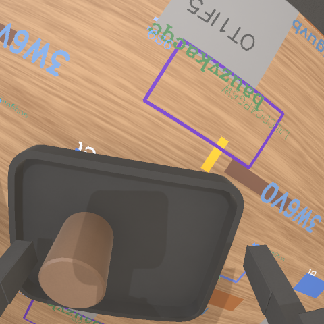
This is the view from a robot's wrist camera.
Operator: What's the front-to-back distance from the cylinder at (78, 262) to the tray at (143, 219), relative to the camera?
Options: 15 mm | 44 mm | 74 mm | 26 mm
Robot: 44 mm
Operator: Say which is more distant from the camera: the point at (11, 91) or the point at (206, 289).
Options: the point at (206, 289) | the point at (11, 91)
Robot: the point at (206, 289)
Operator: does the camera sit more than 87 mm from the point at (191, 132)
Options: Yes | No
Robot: Yes
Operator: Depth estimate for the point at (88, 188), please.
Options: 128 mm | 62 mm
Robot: 128 mm
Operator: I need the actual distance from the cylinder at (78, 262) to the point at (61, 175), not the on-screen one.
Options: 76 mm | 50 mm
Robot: 50 mm
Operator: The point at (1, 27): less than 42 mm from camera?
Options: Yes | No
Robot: No
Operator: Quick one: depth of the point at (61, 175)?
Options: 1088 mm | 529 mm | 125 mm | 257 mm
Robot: 125 mm
